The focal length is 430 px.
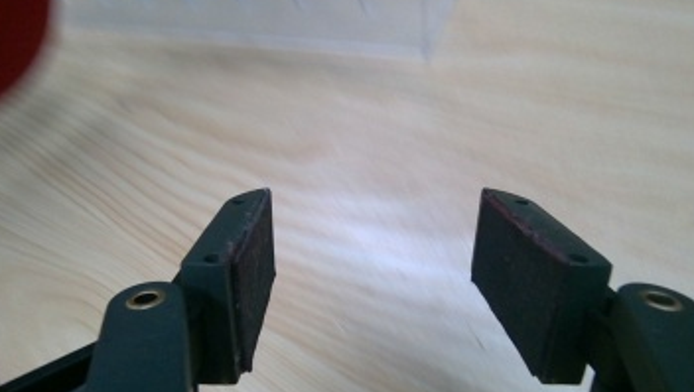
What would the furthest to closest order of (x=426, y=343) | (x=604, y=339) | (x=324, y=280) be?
1. (x=324, y=280)
2. (x=426, y=343)
3. (x=604, y=339)

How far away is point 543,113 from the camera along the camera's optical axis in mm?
198

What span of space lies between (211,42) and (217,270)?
0.816 ft

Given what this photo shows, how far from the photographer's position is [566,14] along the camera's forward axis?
0.231 meters

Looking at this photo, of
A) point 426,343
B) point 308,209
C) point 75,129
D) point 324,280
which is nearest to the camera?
point 426,343

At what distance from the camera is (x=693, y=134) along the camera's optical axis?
177 mm

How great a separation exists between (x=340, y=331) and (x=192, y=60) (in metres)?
0.203

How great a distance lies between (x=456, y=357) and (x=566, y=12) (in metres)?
0.194

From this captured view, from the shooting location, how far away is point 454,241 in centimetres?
17.1

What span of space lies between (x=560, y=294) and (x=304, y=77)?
200 mm

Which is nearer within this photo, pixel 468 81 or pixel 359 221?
pixel 359 221

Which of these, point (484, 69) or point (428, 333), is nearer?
point (428, 333)

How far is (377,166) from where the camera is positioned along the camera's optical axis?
0.199 metres

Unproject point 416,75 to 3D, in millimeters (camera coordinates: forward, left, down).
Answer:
(227, -37, -63)

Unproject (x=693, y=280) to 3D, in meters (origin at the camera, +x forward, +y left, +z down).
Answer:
(0.147, -0.119, 0.029)

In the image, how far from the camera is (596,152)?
181mm

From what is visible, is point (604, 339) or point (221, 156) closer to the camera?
point (604, 339)

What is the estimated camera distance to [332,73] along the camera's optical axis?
0.790ft

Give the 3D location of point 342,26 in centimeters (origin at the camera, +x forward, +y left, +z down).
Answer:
(23.7, 0.3, -9.3)

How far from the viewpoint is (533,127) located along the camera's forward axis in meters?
0.194

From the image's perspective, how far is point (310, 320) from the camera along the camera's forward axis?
16.5cm

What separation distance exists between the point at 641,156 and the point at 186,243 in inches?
7.84

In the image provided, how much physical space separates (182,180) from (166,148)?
0.027 m
